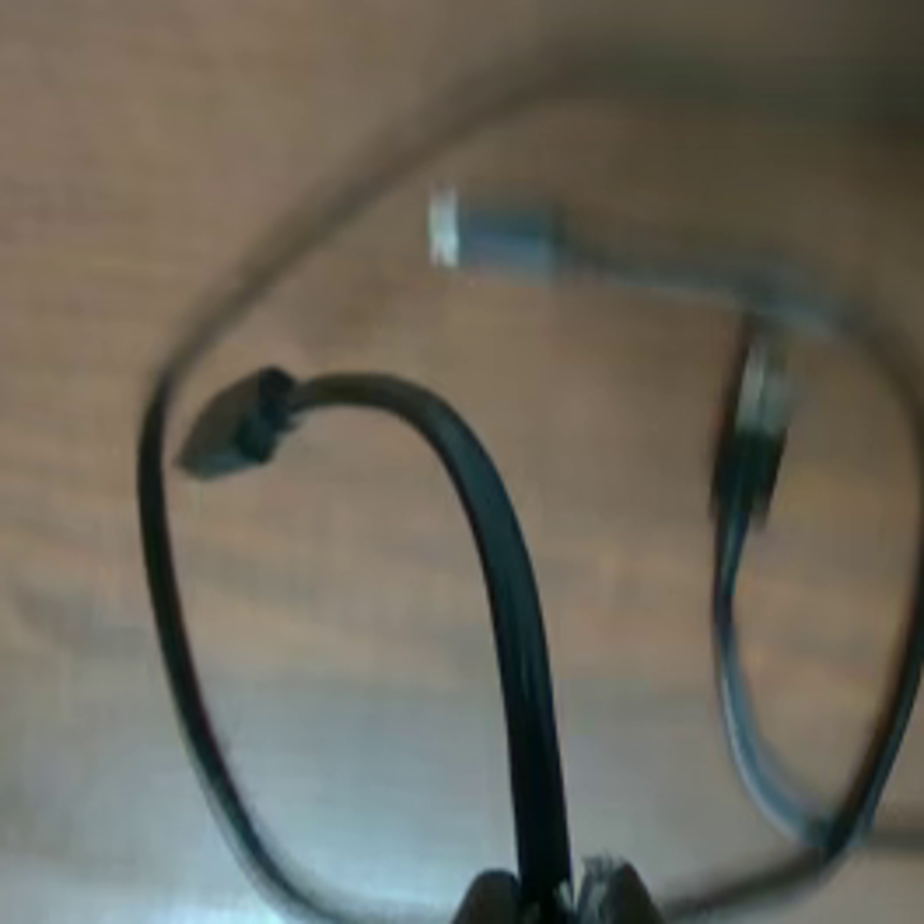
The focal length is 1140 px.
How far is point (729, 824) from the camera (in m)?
0.25
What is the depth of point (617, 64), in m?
0.25
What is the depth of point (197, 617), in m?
0.25
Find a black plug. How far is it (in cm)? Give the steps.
Position in the image: (246, 418)
Opposite edges: (196, 473), (293, 377)
Apparent size = sqrt((293 - 196)^2 + (473 - 377)^2) = 136 px
Physical size ≈ 3.0 cm
Distance from the camera = focal length * physical size / apparent size = 1140 * 3.0 / 136 = 25.1 cm
